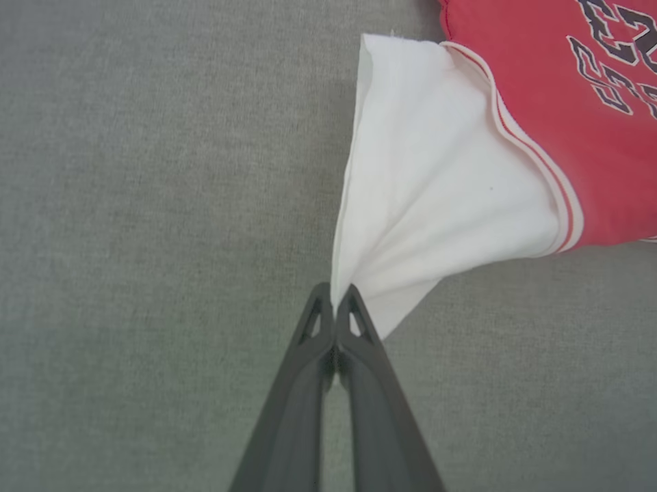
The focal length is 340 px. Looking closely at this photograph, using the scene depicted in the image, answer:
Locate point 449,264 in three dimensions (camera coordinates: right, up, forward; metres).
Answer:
(0.052, -0.008, 0.142)

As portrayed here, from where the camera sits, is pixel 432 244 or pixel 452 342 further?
pixel 452 342

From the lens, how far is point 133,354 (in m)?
0.16

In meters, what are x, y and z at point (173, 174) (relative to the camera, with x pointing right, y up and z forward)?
(-0.080, 0.037, 0.173)

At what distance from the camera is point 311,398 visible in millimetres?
64

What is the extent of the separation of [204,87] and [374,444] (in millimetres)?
192

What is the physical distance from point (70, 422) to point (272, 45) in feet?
0.72

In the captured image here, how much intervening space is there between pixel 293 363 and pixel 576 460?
0.670 feet

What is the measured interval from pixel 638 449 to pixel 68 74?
394mm

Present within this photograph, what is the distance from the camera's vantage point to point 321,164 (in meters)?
0.18

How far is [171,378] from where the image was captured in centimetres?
16.0

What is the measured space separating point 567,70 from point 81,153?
280 mm

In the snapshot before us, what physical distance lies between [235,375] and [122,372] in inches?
2.04

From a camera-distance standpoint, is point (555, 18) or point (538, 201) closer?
point (538, 201)

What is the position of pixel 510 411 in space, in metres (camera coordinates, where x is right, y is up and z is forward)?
(0.097, -0.088, 0.174)

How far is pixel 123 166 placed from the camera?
17.2 centimetres

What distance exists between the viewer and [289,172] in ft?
0.58

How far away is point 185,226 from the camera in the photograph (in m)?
0.17

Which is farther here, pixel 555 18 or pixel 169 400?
pixel 555 18

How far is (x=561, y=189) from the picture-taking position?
0.16 meters

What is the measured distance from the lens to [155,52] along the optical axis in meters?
0.19
